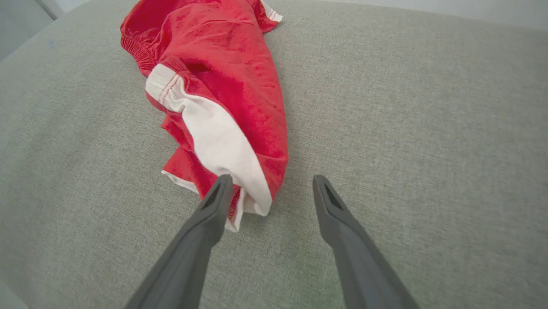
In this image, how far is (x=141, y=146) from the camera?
18.9 centimetres

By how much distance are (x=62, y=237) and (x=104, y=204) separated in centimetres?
4.3

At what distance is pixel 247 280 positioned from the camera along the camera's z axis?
0.419ft

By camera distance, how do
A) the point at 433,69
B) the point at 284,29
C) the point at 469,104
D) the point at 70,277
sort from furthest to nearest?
the point at 284,29 > the point at 433,69 > the point at 469,104 > the point at 70,277

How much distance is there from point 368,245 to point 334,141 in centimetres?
10.8

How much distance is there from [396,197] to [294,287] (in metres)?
0.088

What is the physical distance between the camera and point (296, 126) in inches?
6.90

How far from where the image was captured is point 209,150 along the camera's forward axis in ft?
0.400

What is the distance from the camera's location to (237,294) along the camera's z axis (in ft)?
0.410

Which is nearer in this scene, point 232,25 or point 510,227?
point 510,227

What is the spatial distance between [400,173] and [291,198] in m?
0.080

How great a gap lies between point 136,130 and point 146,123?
0.038 feet

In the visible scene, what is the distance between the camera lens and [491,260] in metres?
0.114

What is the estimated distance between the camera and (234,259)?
0.135 meters

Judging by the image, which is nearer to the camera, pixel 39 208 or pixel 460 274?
pixel 460 274

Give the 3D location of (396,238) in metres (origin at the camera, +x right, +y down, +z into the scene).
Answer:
(0.074, 0.042, 0.127)

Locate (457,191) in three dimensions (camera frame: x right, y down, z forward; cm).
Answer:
(12.3, 1.4, 13.8)

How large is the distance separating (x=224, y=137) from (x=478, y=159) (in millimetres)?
178

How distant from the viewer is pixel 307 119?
17.8cm

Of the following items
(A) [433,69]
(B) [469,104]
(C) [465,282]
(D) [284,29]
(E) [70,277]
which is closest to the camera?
(C) [465,282]

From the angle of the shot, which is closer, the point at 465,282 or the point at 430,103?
the point at 465,282

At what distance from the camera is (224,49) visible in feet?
0.591

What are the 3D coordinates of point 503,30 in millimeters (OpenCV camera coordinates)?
(263, -161, 224)
